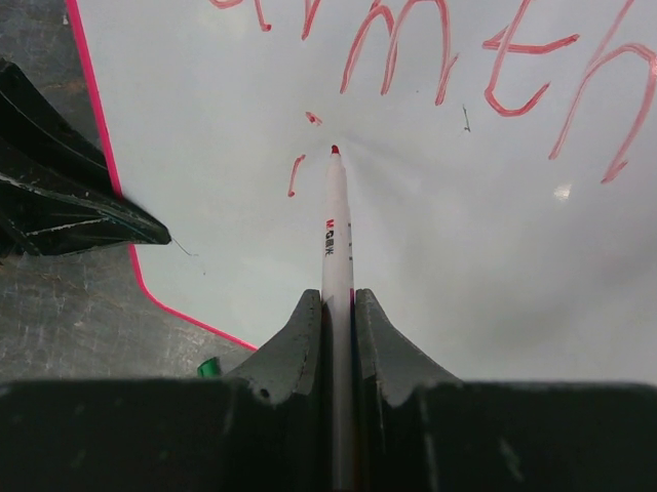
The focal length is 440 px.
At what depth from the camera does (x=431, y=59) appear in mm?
156

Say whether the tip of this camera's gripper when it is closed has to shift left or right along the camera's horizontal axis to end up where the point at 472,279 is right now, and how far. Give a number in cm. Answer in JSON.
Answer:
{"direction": "right", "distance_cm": 6.6}

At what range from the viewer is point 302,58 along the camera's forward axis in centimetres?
17.5

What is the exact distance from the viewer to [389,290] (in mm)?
242

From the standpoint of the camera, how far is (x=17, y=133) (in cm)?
24.7

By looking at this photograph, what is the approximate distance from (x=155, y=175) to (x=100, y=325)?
0.608 feet

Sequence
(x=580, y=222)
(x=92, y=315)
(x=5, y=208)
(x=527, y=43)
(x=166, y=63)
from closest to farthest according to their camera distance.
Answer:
(x=527, y=43), (x=580, y=222), (x=166, y=63), (x=5, y=208), (x=92, y=315)

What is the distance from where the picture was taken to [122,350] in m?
0.372

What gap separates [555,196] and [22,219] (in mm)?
283

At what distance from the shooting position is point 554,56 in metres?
0.140

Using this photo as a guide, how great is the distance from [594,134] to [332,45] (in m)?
0.100

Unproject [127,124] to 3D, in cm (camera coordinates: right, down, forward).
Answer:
(-10.5, -6.4, 23.6)

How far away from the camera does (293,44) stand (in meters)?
0.172

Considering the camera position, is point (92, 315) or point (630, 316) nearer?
point (630, 316)

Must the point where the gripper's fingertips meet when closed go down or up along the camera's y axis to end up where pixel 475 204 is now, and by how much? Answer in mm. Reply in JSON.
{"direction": "up", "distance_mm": 35}

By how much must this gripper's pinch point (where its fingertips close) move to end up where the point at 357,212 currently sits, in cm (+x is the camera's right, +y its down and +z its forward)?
(1.0, -3.4, 6.6)

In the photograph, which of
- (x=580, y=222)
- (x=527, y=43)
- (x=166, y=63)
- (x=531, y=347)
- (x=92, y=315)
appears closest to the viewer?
(x=527, y=43)

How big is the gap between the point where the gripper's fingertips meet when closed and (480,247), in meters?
0.084

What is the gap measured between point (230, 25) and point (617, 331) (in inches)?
8.53

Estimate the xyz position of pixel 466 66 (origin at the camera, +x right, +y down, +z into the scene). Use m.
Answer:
(0.048, -0.063, 0.152)

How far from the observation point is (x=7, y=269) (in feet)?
1.263

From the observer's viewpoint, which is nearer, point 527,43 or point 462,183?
point 527,43

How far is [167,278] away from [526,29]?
0.271m

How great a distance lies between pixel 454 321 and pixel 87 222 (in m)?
0.223

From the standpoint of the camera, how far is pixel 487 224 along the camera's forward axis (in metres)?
0.191

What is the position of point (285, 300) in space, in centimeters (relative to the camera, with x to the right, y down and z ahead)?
(-2.7, 3.5, 28.5)
